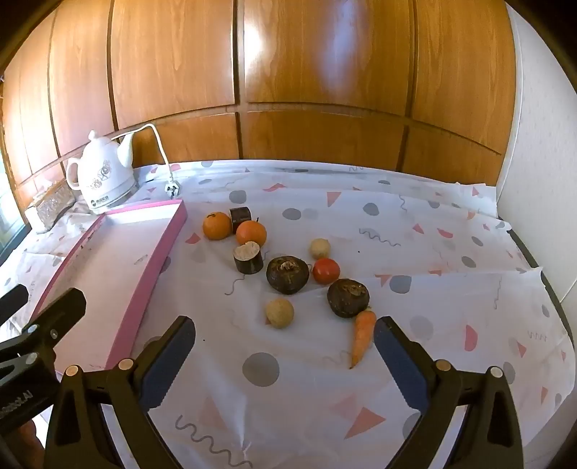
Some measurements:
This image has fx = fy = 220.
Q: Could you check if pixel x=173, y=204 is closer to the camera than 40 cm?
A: yes
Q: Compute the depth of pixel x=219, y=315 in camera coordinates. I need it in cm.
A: 21.0 cm, roughly.
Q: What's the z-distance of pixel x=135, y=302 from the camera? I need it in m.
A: About 0.181 m from the camera.
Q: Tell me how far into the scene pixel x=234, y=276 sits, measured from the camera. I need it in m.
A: 0.251 m.
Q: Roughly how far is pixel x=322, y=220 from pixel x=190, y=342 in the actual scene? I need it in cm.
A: Around 28.3 cm, point to point.
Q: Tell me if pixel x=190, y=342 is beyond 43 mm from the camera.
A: yes
